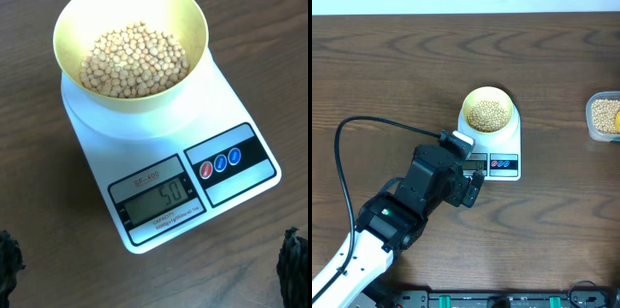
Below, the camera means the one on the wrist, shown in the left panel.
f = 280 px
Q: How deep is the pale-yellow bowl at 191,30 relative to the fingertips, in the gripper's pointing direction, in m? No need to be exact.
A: Estimated 0.18m.
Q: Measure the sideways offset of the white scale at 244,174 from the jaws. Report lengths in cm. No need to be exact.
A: That's 8cm right.
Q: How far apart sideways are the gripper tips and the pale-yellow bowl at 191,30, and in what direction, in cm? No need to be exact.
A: That's 3cm right.
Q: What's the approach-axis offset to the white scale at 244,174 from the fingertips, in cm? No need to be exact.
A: 14cm ahead.
